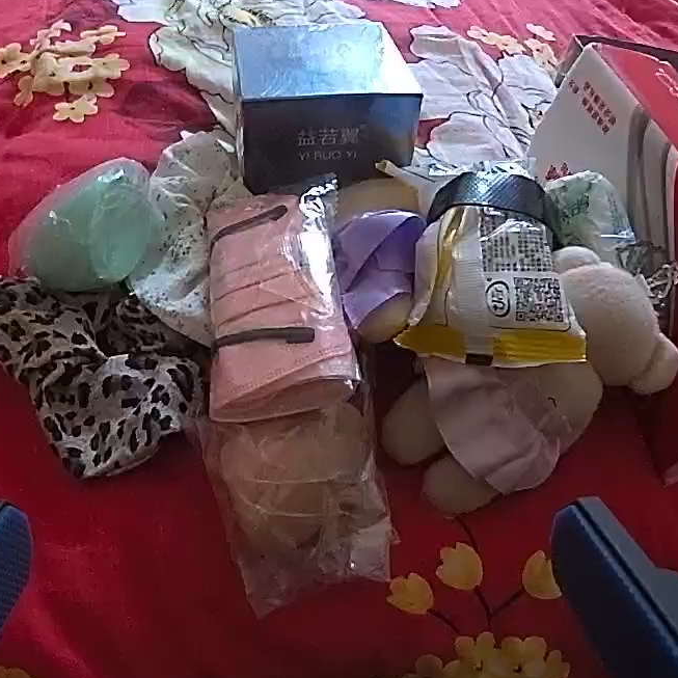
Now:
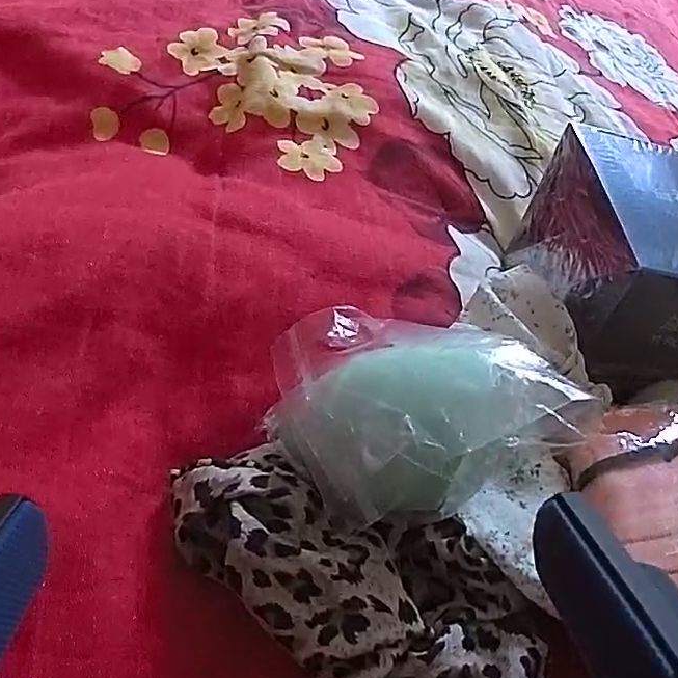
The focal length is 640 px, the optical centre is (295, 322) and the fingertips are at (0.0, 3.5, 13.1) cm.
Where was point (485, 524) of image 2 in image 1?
[144, 287]
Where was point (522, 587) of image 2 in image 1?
[164, 319]
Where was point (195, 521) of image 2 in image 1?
out of view
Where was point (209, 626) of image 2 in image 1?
out of view
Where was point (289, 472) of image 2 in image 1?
[21, 277]
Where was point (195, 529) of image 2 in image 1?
out of view
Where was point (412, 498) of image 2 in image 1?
[74, 266]
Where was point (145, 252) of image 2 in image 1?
out of view
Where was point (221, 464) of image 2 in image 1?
out of view
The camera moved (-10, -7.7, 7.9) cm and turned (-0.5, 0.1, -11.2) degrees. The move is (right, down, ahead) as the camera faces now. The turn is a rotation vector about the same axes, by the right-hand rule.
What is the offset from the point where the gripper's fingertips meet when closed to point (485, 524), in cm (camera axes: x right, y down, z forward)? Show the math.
Match in image 1: (144, 287)
Lens distortion: large, but it has little effect on this depth
Without the rotation = (144, 287) rotated by (0.5, -0.1, 11.2) degrees = (153, 253)
Shift in x = 153 − 485 = -332 px
Pixels from centre = 153 − 295 = -142 px
Depth = (focal length × move right − pixels from centre × move ahead) / shift = (640 × (-10) − (-142) × 7.9) / (-332) = (-6400 − (-1121.8)) / (-332) = -5278.2 / (-332) = 15.9 cm
Right of the camera ≈ 5.0 cm
Down from the camera ≈ 5.4 cm
Offset = (right, down, depth) − fingertips = (5.0, 5.4, 15.9) − (0.0, 3.5, 13.1) = (5.0, 1.9, 2.8) cm
Would closing now pinch that exact spot? no
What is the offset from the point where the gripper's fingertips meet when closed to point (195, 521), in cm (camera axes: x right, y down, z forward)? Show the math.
Match in image 1: out of view, so can't triangulate
Depth ≈ 14.0 cm
Right of the camera ≈ -2.3 cm
Down from the camera ≈ 4.6 cm
Offset = (right, down, depth) − fingertips = (-2.3, 4.6, 14.0) − (0.0, 3.5, 13.1) = (-2.3, 1.1, 0.9) cm
Would closing now pinch that exact spot? maybe
